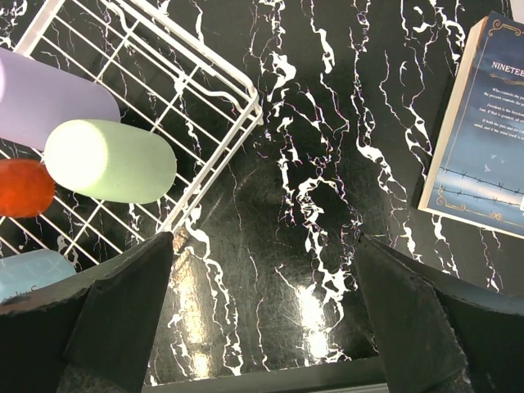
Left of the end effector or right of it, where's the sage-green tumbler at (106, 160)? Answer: left
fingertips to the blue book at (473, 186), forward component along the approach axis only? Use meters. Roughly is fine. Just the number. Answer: 0.14
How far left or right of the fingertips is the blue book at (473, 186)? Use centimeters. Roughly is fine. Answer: 22 right
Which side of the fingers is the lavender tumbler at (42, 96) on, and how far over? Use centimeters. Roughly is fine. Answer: 18 left
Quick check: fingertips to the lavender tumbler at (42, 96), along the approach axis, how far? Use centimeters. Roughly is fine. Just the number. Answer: 15
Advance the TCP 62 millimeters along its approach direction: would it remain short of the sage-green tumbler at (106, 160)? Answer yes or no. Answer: Yes
